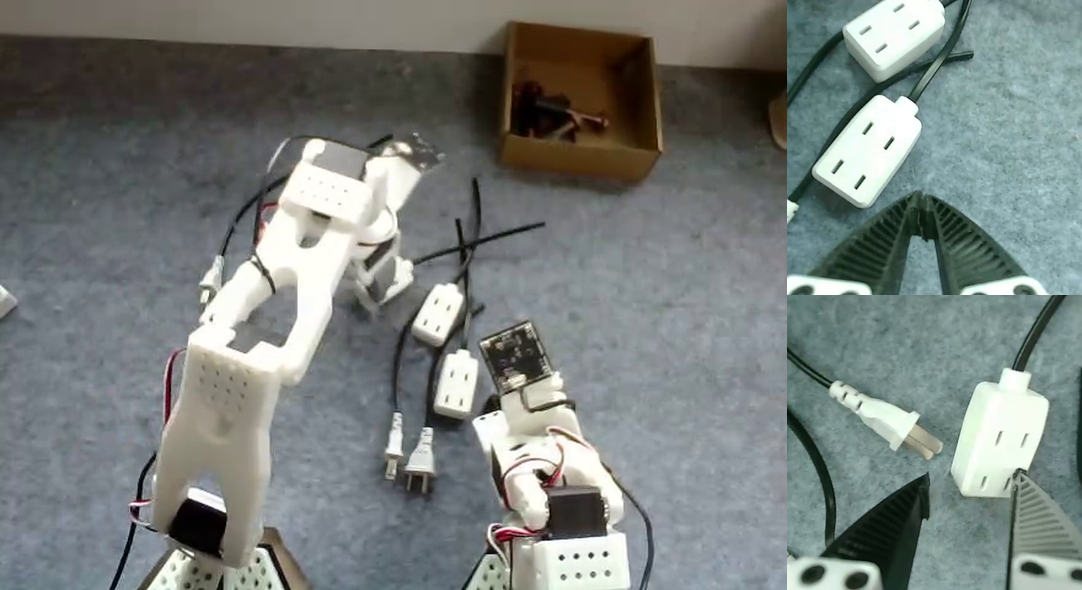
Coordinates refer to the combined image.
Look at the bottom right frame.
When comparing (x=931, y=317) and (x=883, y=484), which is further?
(x=883, y=484)

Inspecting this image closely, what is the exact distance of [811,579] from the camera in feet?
0.24

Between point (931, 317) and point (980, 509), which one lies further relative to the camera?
point (980, 509)

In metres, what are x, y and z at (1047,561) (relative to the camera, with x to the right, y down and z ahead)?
(0.031, 0.032, 0.076)

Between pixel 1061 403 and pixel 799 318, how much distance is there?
0.12 meters

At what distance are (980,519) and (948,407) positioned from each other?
67 mm

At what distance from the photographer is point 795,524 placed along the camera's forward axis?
0.17 metres

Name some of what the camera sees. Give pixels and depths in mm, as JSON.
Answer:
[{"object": "loose two-prong plug", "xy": [894, 423], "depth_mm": 116}, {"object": "white outlet socket", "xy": [999, 439], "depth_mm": 113}]

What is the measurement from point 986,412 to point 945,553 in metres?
0.10

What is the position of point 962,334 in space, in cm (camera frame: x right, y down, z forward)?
(1.2, -4.5, 11.6)

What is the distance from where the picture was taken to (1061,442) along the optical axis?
13.3 cm

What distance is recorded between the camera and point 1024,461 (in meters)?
0.12

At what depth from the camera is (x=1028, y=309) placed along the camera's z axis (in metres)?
0.11

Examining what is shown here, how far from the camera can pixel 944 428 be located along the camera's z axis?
134mm

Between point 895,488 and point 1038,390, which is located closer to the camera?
point 1038,390

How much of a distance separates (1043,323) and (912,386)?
60 mm

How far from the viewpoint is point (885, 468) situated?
0.480 ft

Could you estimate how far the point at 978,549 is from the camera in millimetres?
164
